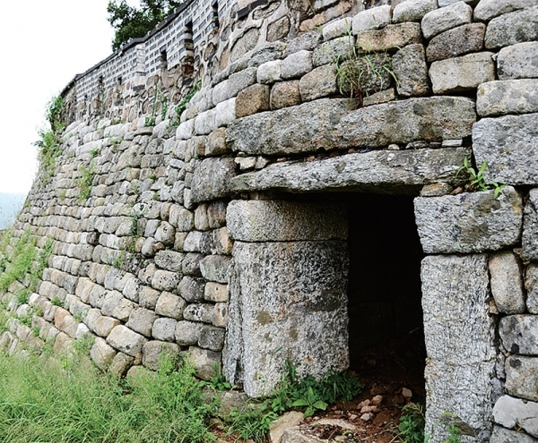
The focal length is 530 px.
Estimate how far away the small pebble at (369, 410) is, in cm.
331.8
